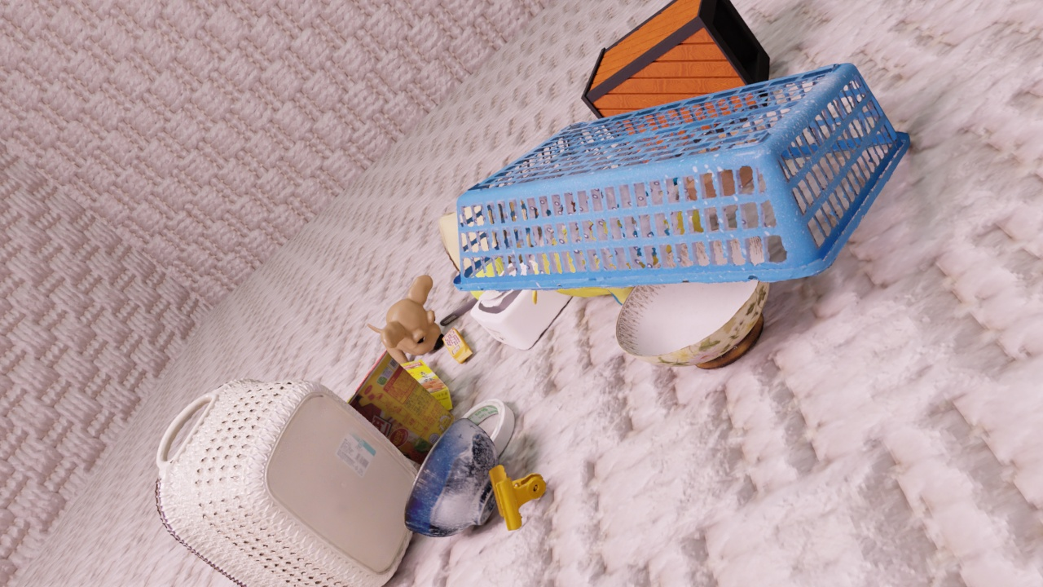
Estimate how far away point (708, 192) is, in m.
0.63
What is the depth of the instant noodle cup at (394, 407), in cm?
84.7
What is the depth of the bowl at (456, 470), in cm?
68.9
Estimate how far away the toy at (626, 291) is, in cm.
79.0
